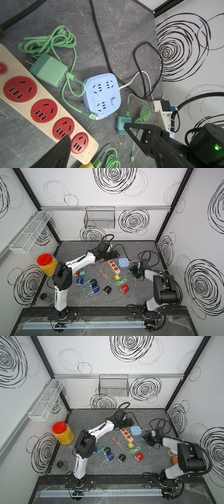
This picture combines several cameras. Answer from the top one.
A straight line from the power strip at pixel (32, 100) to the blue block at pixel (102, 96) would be 13cm long.
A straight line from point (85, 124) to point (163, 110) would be 21cm long.
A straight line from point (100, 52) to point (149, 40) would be 30cm long.
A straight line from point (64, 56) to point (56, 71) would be 5cm long.
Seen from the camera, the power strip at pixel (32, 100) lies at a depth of 15cm.
